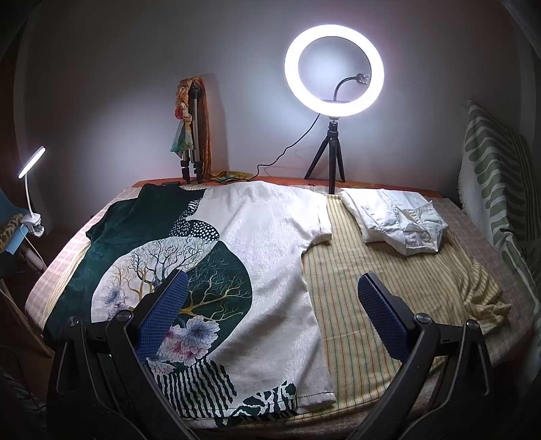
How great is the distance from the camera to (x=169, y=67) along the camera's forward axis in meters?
0.50

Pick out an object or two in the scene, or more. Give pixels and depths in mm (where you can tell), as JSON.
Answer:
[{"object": "scarf", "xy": [182, 138], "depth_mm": 576}, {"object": "tripod", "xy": [332, 150], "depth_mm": 567}, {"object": "striped cloth", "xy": [389, 278], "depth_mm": 309}, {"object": "folded white garment", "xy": [396, 217], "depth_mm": 402}, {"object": "green patterned pillow", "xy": [497, 183]}]

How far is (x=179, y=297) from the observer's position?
0.10m

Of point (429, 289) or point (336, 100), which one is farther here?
point (336, 100)

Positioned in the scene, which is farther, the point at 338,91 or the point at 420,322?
the point at 338,91

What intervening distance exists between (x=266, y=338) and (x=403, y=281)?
24.7 centimetres

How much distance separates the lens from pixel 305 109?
1.848ft

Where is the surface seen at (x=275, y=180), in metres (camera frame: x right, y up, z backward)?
(0.007, 0.109, -0.671)

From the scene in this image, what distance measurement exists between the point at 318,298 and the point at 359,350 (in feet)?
0.34

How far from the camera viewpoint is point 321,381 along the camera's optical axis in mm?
174

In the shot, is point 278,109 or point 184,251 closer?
point 184,251

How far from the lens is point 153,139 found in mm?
641

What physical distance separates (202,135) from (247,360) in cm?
60.6

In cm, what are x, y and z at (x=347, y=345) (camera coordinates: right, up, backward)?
(9.5, -16.6, -21.7)

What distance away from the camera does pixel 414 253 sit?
0.35 metres

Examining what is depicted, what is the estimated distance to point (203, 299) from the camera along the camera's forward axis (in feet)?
0.91

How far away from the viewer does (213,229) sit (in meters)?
0.43

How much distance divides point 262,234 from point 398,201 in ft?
1.16
